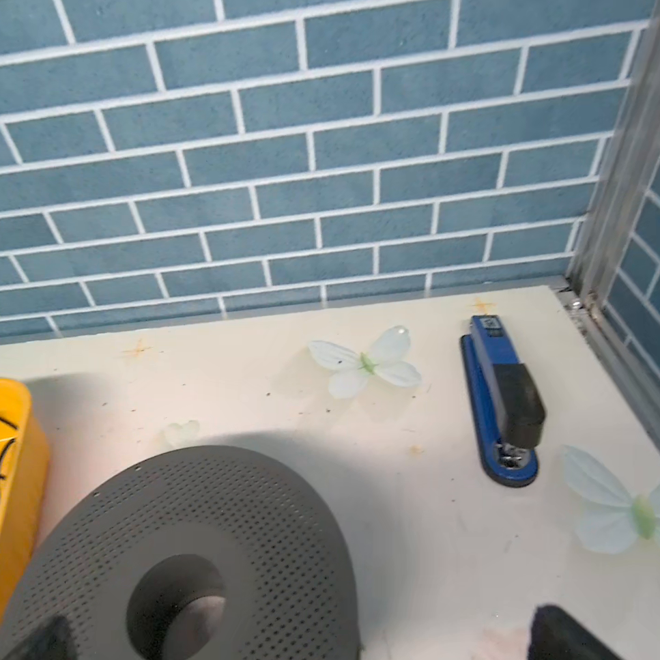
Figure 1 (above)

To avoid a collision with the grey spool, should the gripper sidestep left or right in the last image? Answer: Right
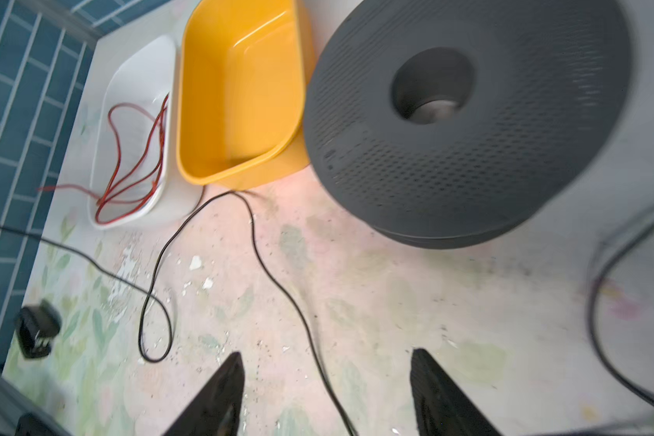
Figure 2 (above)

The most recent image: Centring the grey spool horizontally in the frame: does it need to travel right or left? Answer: Left
